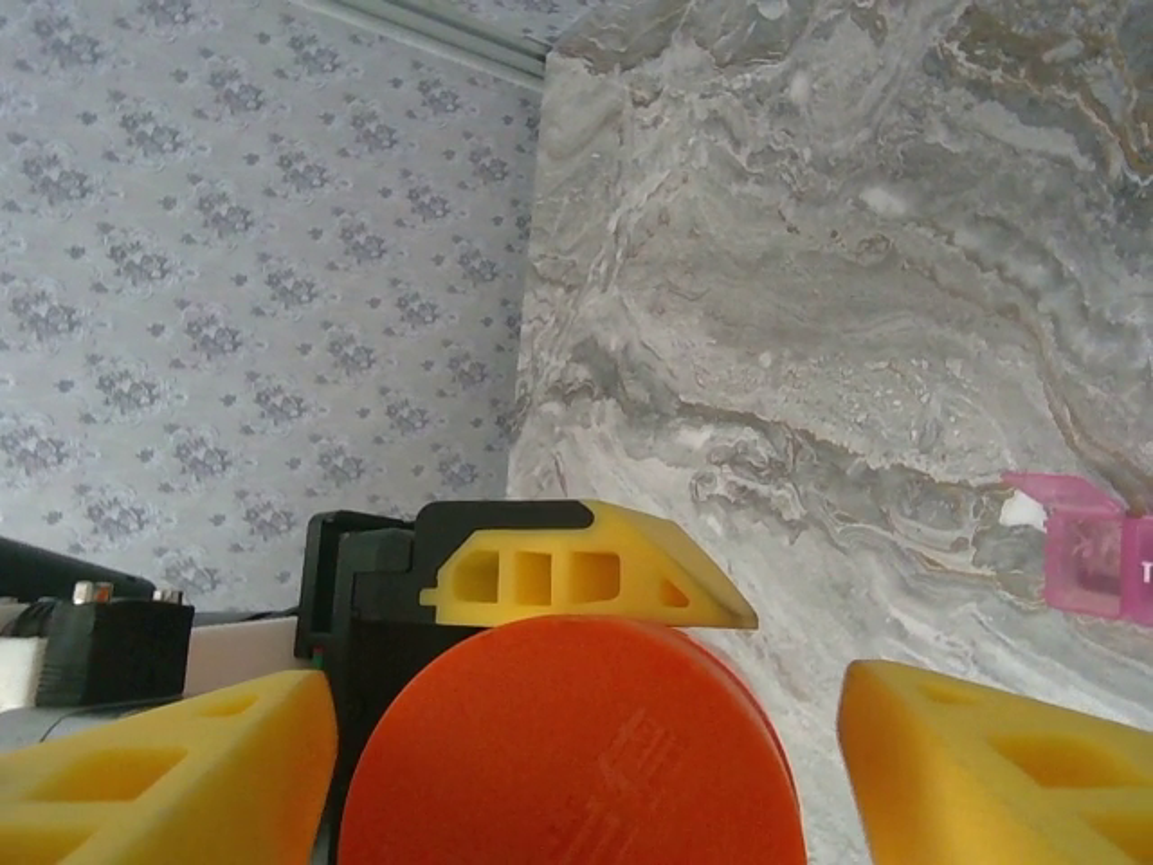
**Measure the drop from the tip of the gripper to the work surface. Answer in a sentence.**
To bring its tips level with the work surface, the hand must descend 27.9 cm.

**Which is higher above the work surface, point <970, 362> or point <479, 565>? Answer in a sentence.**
Of point <970, 362> and point <479, 565>, point <479, 565> is higher.

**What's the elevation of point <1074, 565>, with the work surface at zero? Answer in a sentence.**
Point <1074, 565> is 2.7 cm above the work surface.

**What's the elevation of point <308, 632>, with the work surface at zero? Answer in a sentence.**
Relative to the work surface, the height of point <308, 632> is 29.7 cm.

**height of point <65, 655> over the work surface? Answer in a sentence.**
Measured up from the work surface, point <65, 655> is at 34.0 cm.

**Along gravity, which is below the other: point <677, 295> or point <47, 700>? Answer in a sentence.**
Of point <677, 295> and point <47, 700>, point <677, 295> is lower.

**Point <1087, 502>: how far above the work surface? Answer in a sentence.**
Relative to the work surface, the height of point <1087, 502> is 2.8 cm.

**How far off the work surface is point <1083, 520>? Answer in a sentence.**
Relative to the work surface, the height of point <1083, 520> is 2.9 cm.

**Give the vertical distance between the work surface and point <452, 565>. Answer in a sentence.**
Point <452, 565> is 27.6 cm above the work surface.

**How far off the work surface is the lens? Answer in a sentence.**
The camera is 33.1 cm above the work surface.

